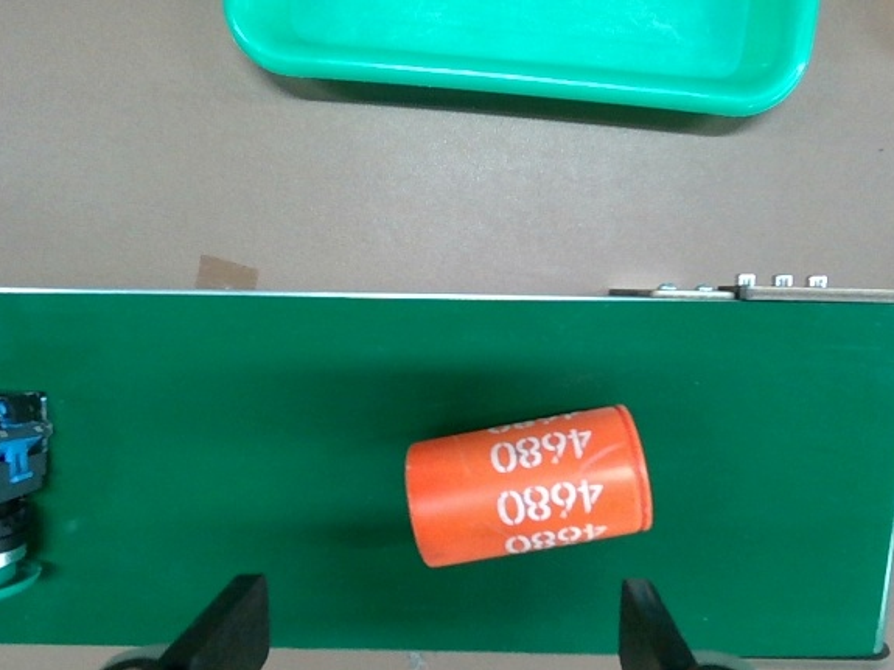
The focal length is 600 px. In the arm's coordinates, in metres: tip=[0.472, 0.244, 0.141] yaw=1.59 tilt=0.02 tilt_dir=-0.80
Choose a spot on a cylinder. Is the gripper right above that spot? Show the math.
Cylinder: pixel (530, 505)
Going straight down, the gripper lands at: (457, 541)
Offset right in the image ≈ 0.024 m
Offset up in the image ≈ 0.013 m
Image right, in the arm's axes = (cos(yaw), sin(yaw)) = (cos(1.59), sin(1.59)) = (-0.019, 1.000)
Image up, in the arm's axes = (-sin(yaw), cos(yaw)) = (-1.000, -0.019)
Move = offset right × image right + offset up × image up = 0.024 × (-0.019, 1.000) + 0.013 × (-1.000, -0.019) = (-0.013, 0.024) m
Goal = tip + move = (0.472, 0.244) + (-0.013, 0.024) = (0.459, 0.268) m
Length of the move = √((-0.013)² + 0.024²) = 0.027 m
Lined up (within 0.02 m)? 0.027 ≥ 0.02, so no
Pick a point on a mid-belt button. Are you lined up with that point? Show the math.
Mid-belt button: pixel (11, 490)
Going straight down, the gripper lands at: (457, 541)
Offset right in the image ≈ -0.170 m
Offset up in the image ≈ 0.009 m
Image right, in the arm's axes = (cos(yaw), sin(yaw)) = (cos(1.59), sin(1.59)) = (-0.019, 1.000)
Image up, in the arm's axes = (-sin(yaw), cos(yaw)) = (-1.000, -0.019)
Move = offset right × image right + offset up × image up = -0.170 × (-0.019, 1.000) + 0.009 × (-1.000, -0.019) = (-0.006, -0.170) m
Goal = tip + move = (0.472, 0.244) + (-0.006, -0.170) = (0.466, 0.074) m
Length of the move = √((-0.006)² + (-0.170)²) = 0.170 m
Lined up (within 0.02 m)? 0.170 ≥ 0.02, so no
